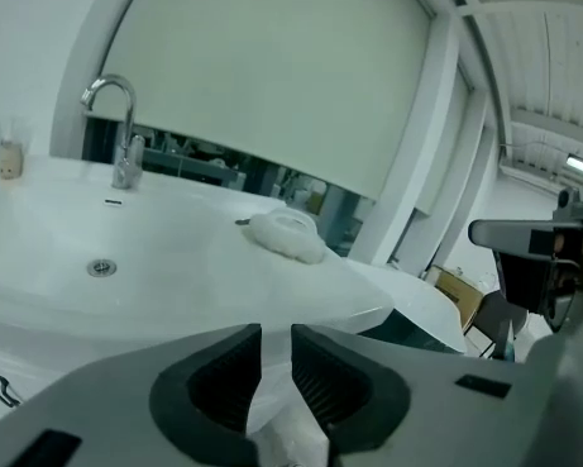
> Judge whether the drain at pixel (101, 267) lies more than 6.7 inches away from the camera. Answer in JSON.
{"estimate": true}
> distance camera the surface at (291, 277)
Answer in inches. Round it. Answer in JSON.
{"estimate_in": 12}
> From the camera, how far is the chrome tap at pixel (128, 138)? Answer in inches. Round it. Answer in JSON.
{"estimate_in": 13}
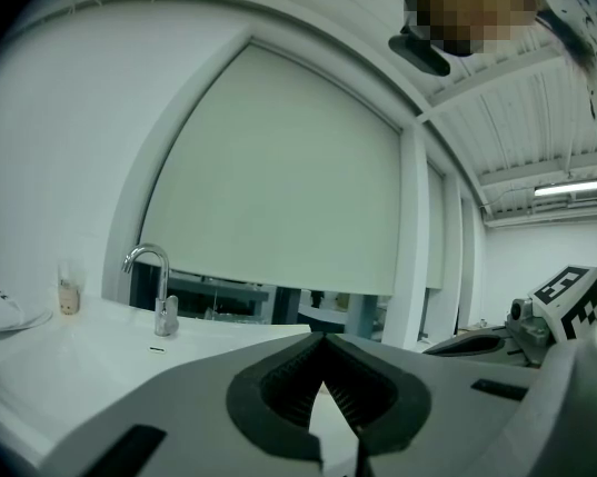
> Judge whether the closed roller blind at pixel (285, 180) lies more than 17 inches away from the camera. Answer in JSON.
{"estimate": true}
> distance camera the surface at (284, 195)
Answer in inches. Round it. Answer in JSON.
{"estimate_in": 33}
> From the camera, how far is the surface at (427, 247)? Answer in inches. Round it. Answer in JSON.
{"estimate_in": 43}
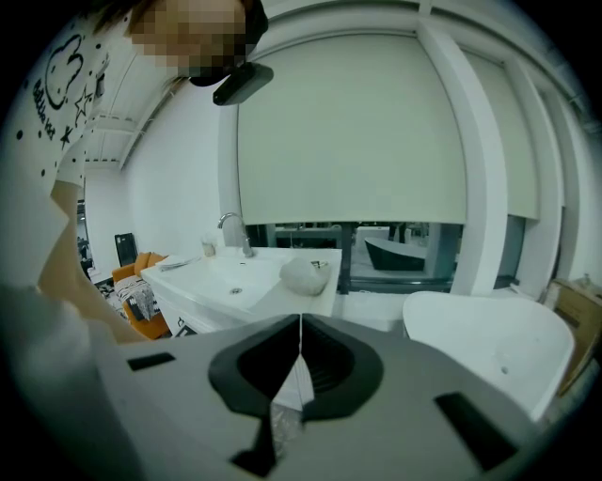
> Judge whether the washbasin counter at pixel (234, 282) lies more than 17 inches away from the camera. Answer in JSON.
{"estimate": true}
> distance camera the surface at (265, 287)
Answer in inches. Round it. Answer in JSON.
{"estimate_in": 26}
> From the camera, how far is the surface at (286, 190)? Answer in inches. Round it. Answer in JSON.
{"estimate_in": 35}
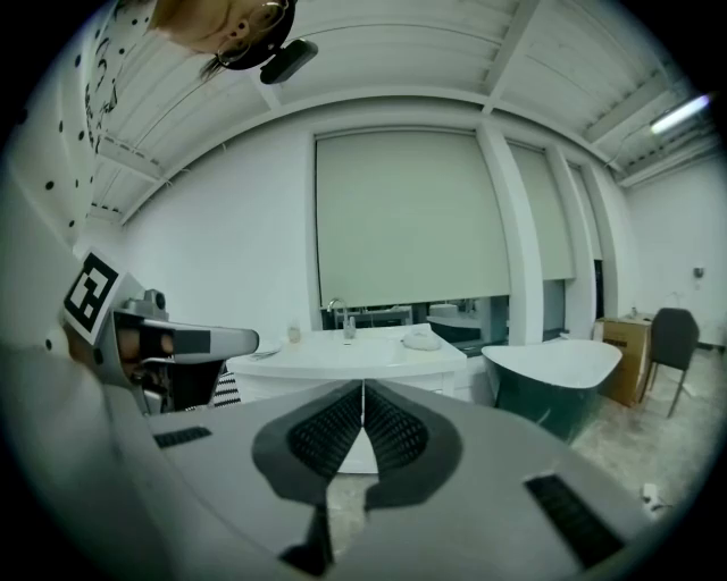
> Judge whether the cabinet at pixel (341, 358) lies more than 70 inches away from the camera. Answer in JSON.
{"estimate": false}
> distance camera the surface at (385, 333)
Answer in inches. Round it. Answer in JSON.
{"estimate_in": 40}
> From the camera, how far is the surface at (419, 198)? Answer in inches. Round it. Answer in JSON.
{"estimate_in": 48}
